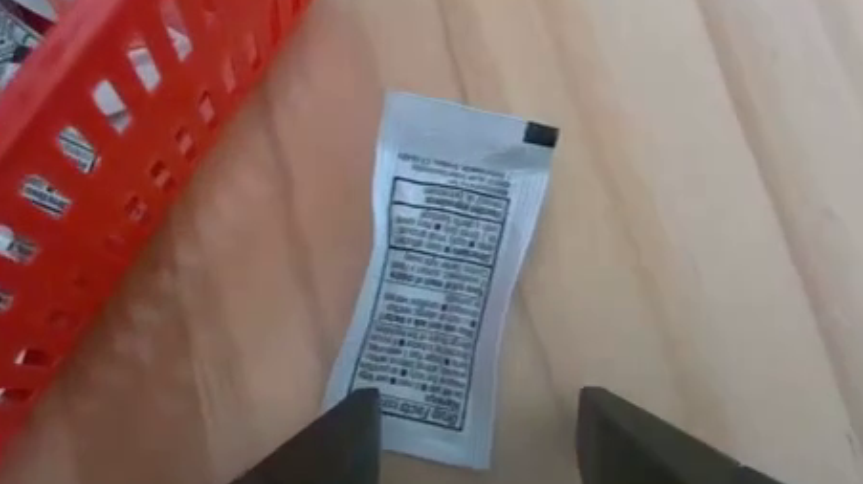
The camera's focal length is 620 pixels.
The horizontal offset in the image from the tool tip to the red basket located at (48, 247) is 2.4 inches to the left.
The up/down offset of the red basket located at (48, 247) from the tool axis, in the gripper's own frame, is 1.3 inches up.
